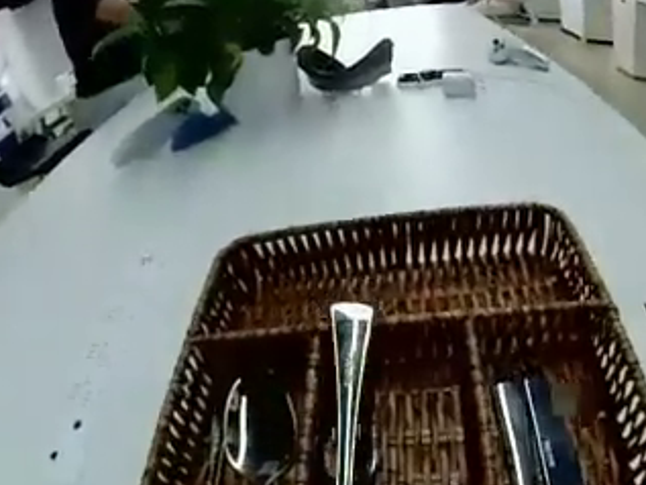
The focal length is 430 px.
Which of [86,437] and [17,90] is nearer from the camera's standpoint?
[86,437]

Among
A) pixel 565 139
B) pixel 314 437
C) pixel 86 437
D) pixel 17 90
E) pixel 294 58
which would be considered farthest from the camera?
pixel 17 90

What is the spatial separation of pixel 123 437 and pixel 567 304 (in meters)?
0.303

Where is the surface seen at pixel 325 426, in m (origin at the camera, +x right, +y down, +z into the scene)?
(0.001, 0.094, 0.204)

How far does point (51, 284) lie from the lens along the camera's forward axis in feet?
1.527

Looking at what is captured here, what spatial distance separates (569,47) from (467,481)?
14.452 ft

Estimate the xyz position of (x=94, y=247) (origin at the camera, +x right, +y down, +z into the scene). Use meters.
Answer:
(-0.296, -0.004, 0.503)

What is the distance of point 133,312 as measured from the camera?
14.62 inches

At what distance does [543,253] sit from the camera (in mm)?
290

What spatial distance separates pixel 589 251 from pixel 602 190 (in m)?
0.107

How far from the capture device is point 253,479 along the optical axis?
20.6 centimetres

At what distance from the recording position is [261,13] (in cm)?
55.1

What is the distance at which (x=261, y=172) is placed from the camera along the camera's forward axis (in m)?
0.531

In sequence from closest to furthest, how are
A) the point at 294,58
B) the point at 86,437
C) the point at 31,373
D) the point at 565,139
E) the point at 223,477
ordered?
1. the point at 223,477
2. the point at 86,437
3. the point at 31,373
4. the point at 565,139
5. the point at 294,58

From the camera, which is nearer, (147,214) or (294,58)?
(147,214)

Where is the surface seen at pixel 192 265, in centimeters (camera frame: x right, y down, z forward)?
(-12.7, 2.0, 40.5)

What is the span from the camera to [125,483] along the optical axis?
22.9 centimetres

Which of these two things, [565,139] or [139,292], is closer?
[139,292]

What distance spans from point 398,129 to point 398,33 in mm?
741

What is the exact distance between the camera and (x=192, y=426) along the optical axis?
22.5 cm

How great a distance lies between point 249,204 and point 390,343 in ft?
0.932

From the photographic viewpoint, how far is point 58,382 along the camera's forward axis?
0.323 meters

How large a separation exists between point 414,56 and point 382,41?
0.225 metres
